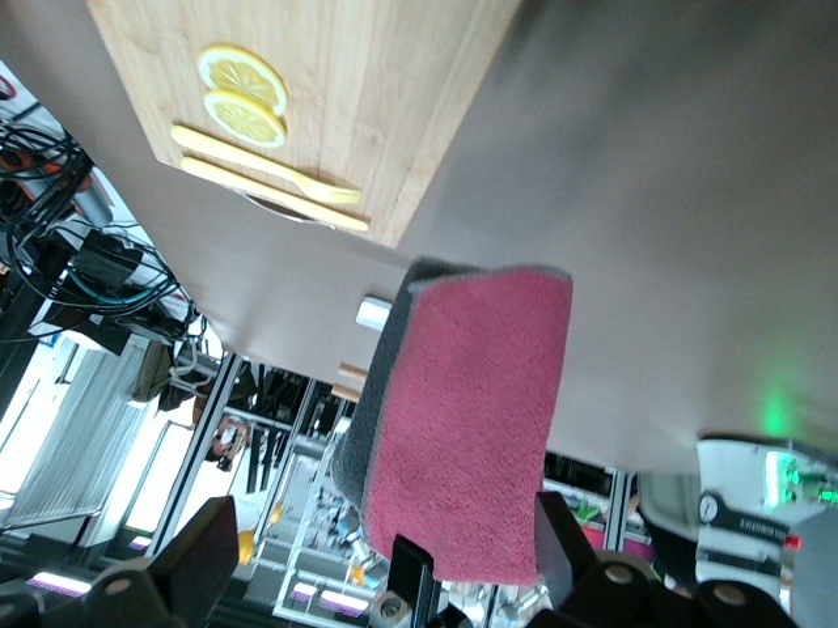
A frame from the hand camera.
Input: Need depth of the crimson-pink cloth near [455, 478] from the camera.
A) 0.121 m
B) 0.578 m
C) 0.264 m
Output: C) 0.264 m
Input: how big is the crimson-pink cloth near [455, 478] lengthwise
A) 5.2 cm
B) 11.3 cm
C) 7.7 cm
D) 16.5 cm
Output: D) 16.5 cm
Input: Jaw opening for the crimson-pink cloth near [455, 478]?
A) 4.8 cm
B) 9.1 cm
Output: B) 9.1 cm
